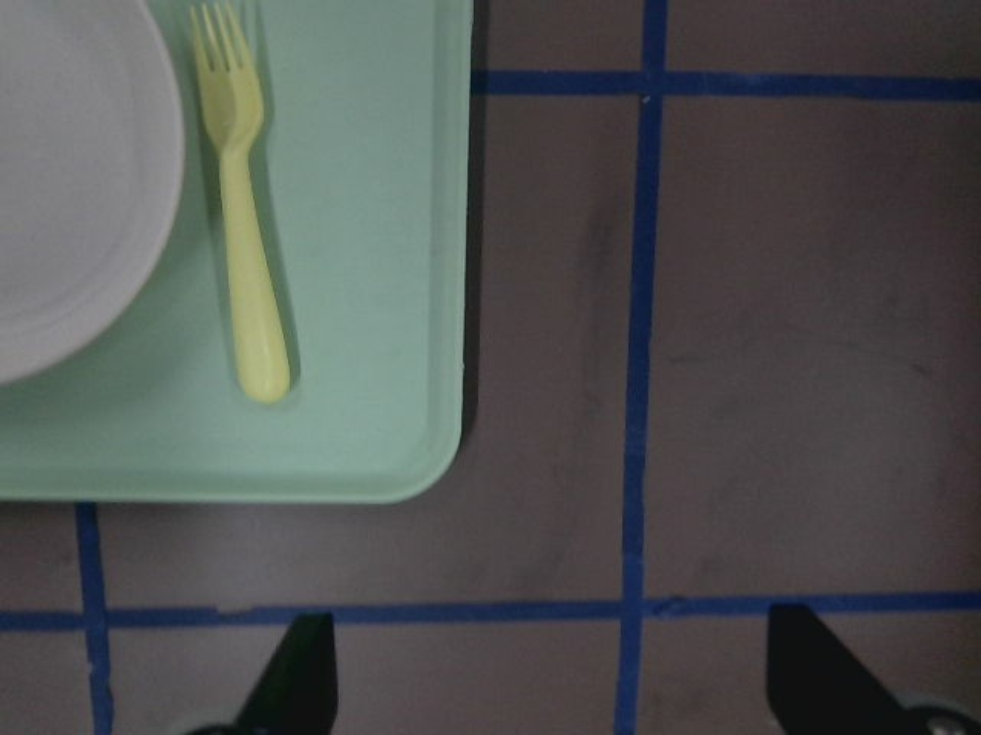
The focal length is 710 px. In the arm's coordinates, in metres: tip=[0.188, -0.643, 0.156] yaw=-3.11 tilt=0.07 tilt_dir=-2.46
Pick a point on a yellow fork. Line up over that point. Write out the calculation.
Yellow fork: pixel (223, 57)
Where the gripper would land: (504, 478)
Offset right in the image ~ -0.109 m
Offset up in the image ~ 0.180 m
Image right, in the arm's axes = (cos(yaw), sin(yaw)) = (cos(-3.11), sin(-3.11)) = (-1.000, -0.032)
Image up, in the arm's axes = (-sin(yaw), cos(yaw)) = (0.032, -1.000)
Move = offset right * image right + offset up * image up = -0.109 * (-1.000, -0.032) + 0.180 * (0.032, -1.000) = (0.115, -0.177) m
Goal = tip + move = (0.188, -0.643) + (0.115, -0.177) = (0.303, -0.820) m
Length of the move = sqrt(0.115**2 + (-0.177)**2) = 0.211 m
Lined up before the move (within 0.02 m)? 0.211 >= 0.02, so no
